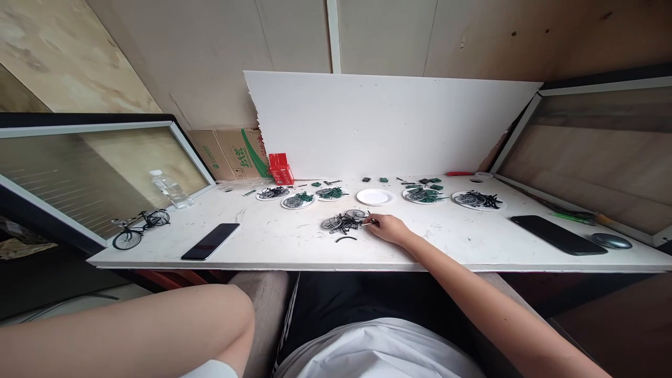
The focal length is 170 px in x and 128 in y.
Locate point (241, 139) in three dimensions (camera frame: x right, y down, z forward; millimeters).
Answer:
(-449, -320, 789)

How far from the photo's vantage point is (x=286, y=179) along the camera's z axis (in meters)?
0.850

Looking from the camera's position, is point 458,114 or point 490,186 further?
point 490,186

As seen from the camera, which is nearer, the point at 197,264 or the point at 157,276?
the point at 197,264

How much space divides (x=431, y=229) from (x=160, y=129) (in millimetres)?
1197

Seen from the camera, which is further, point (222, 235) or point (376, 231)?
point (222, 235)

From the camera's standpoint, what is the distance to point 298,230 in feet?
1.698

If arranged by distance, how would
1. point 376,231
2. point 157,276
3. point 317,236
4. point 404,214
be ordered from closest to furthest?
1. point 376,231
2. point 317,236
3. point 404,214
4. point 157,276

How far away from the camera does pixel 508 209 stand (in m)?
0.543

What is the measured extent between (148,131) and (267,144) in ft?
1.591

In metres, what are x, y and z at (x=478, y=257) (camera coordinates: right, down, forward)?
(0.337, 0.211, 0.387)

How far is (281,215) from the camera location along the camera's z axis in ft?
1.996

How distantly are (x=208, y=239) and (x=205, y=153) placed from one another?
663mm

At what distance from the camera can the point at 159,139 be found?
2.428ft

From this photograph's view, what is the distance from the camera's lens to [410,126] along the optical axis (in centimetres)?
68.6

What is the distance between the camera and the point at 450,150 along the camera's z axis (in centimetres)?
77.0

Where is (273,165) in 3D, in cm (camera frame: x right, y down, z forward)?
(-30.6, -16.1, 81.6)

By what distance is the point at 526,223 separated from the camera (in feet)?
1.586

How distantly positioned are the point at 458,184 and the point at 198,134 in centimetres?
128.1

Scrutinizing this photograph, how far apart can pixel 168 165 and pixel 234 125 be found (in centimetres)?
41.3

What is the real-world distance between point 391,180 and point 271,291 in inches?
29.09

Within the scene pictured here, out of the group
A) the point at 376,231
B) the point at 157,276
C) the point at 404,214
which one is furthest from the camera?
the point at 157,276

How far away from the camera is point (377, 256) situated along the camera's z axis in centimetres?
40.4
